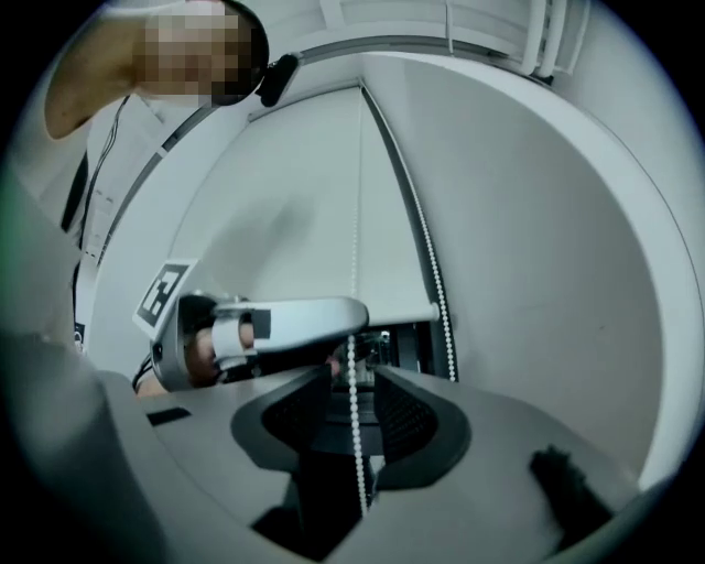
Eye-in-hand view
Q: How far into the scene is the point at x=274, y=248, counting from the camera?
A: 28.7 centimeters
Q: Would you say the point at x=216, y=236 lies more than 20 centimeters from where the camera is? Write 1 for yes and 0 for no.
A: 1
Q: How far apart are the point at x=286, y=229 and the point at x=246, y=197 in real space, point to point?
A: 21.2 centimeters
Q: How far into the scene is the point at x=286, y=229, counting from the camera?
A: 29.6 centimeters
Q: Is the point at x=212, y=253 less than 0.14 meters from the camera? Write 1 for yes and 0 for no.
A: 0
